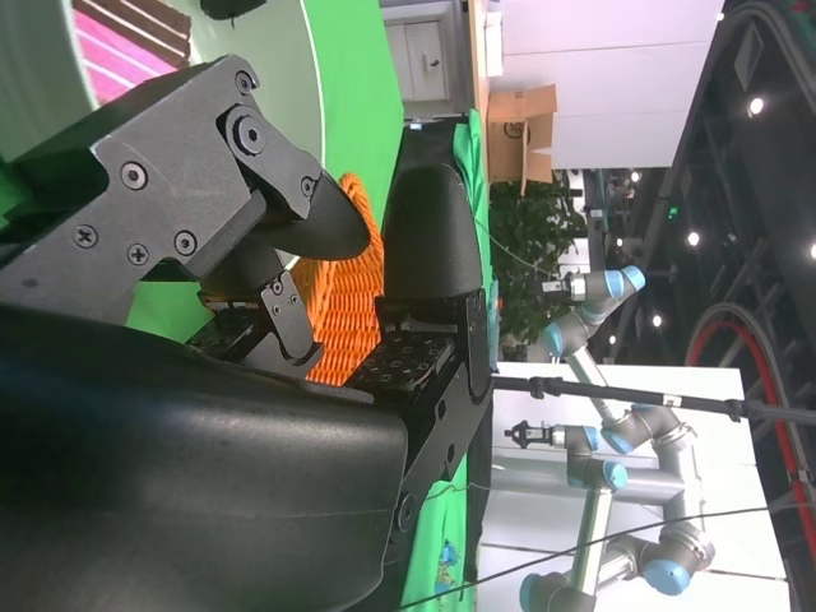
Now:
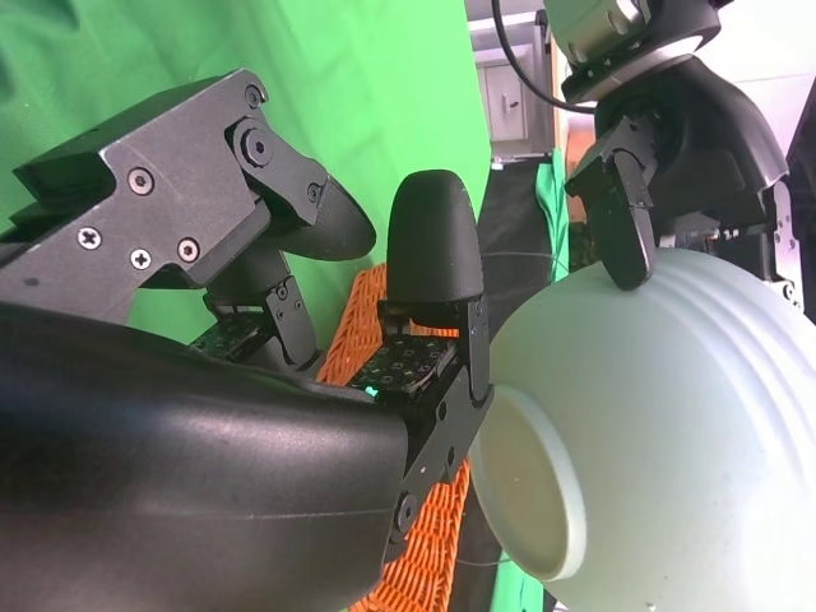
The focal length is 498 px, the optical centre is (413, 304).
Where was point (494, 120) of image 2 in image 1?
[415, 79]
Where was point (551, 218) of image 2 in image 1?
[468, 177]
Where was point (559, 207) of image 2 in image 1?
[475, 166]
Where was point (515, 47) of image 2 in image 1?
[434, 4]
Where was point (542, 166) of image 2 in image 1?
[459, 126]
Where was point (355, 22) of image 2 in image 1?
out of view
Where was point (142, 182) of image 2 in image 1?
moved
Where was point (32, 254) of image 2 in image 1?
on the gripper
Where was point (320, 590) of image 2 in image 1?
on the gripper
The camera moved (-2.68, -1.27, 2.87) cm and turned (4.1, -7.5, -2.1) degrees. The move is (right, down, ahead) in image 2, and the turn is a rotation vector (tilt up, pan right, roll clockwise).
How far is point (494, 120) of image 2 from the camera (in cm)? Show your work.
Same point in image 1: (415, 79)
Lens distortion: small
Corrected for the turn = (415, 79) rotated by (-4.1, 7.5, 2.1) degrees = (487, 120)
Parallax in x = 487 - 494 = -7 px, too small to triangulate
Depth ≈ 219.0 cm
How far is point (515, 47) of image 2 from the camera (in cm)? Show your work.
Same point in image 1: (434, 4)
Lens distortion: small
Corrected for the turn = (434, 4) rotated by (-4.1, 7.5, 2.1) degrees = (508, 49)
Parallax in x = 508 - 515 = -7 px, too small to triangulate
Depth ≈ 198.0 cm
